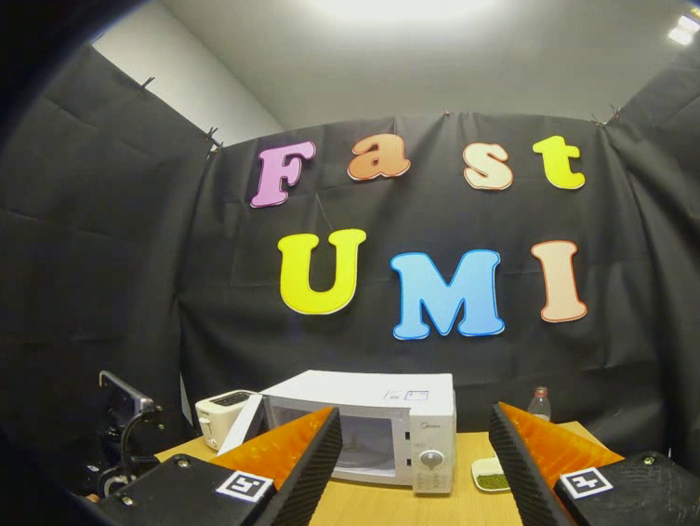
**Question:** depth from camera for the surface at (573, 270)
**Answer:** about 0.757 metres

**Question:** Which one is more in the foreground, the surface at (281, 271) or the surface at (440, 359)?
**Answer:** the surface at (440, 359)

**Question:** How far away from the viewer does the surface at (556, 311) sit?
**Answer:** about 0.742 metres

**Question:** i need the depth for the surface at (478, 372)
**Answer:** about 0.769 metres

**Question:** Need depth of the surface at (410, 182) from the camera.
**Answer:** about 1.007 metres

